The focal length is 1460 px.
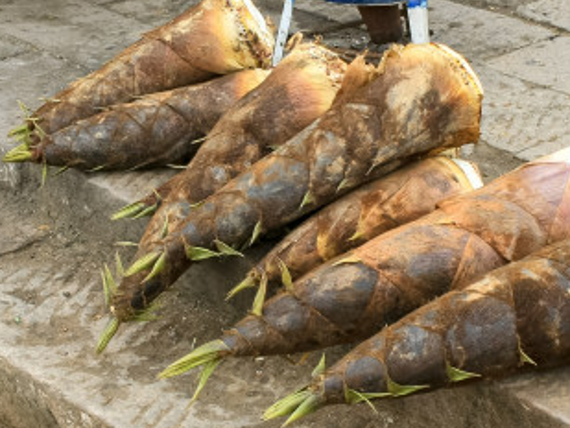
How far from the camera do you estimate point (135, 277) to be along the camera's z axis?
2.96m

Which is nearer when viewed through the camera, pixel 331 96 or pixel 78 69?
pixel 331 96

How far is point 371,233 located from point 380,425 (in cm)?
36

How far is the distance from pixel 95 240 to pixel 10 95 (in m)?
0.59

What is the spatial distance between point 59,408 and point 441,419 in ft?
2.49

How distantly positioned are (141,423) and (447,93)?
0.85 meters

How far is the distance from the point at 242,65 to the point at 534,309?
46.2 inches

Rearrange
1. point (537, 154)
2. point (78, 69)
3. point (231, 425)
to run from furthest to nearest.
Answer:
point (78, 69) > point (537, 154) > point (231, 425)

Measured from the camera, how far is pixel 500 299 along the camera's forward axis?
246 centimetres

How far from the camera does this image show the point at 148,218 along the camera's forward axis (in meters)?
3.21

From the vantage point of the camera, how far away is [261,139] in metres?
3.07

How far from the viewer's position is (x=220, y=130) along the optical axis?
3133 millimetres

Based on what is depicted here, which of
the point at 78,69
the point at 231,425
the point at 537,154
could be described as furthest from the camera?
the point at 78,69

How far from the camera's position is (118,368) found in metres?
2.95

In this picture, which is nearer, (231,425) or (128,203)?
(231,425)

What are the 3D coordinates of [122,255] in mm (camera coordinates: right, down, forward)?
(-357, 90, 3231)

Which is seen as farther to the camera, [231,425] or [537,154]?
[537,154]

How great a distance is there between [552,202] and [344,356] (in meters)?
0.48

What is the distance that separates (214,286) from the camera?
10.1 ft

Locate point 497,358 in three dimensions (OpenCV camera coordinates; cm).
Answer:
(35, 24, 246)

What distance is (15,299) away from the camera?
3215mm

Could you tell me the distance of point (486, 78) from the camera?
3679 mm

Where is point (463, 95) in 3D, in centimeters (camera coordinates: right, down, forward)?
(34, -23, 280)
